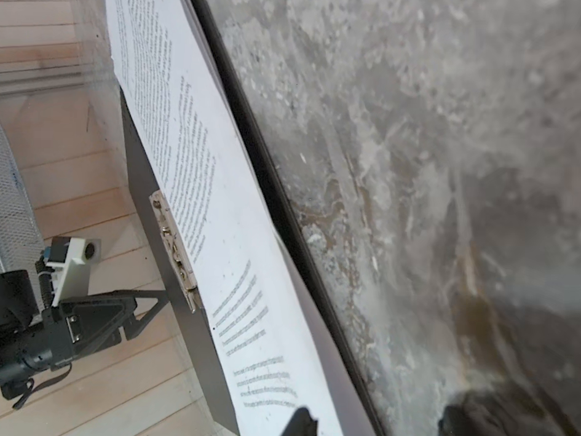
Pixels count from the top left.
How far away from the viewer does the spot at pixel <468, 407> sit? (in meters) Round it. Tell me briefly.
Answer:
Depth: 0.09 m.
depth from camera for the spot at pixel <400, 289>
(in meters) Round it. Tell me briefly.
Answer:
0.10 m.
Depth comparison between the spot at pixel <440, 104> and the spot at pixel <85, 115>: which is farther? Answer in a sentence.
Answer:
That would be the spot at pixel <85, 115>.
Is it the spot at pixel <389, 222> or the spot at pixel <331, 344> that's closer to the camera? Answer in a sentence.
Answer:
The spot at pixel <389, 222> sits closer.
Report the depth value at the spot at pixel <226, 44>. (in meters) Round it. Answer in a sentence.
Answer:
I'd say 0.15 m.
